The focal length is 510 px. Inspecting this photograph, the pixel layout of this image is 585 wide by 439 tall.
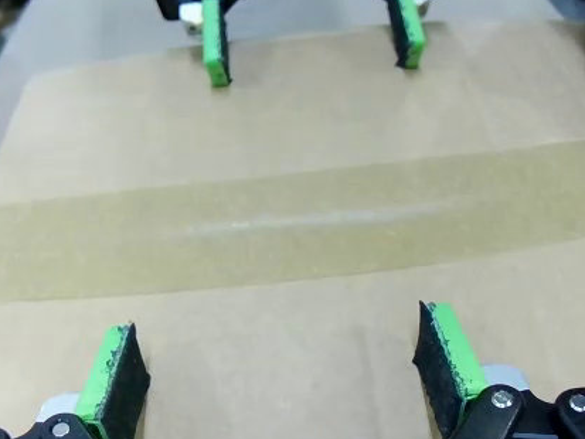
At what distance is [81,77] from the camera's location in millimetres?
272

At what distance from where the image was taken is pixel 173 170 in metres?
0.20

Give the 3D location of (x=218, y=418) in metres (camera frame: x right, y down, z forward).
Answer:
(-0.020, 0.056, 0.137)

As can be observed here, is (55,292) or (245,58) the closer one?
(55,292)

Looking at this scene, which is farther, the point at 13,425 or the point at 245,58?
the point at 245,58

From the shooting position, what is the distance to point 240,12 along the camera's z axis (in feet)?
1.59

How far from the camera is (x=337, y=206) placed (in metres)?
0.18

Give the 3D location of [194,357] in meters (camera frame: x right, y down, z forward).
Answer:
(-0.029, 0.042, 0.150)

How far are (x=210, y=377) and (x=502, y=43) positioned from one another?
0.773ft

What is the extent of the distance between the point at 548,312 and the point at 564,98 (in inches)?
4.71

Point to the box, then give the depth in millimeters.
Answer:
(271,354), 150 millimeters

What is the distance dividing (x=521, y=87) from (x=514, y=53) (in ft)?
0.14

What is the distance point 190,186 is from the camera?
0.636 feet

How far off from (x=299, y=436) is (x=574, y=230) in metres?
0.12

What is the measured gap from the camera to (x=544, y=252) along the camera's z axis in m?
0.17

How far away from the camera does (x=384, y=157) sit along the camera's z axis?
0.649ft

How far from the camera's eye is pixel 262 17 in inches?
18.63
